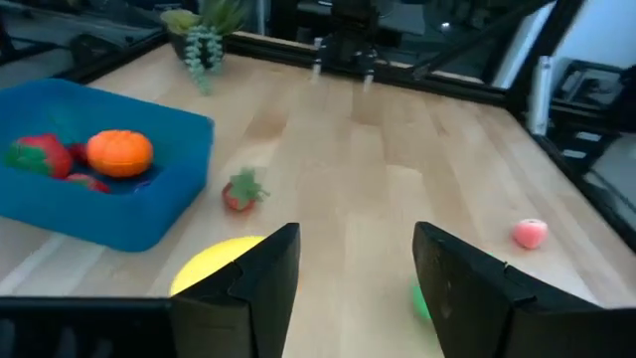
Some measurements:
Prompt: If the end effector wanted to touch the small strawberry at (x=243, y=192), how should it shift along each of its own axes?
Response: 80 millimetres to the left / 52 millimetres down / 173 millimetres forward

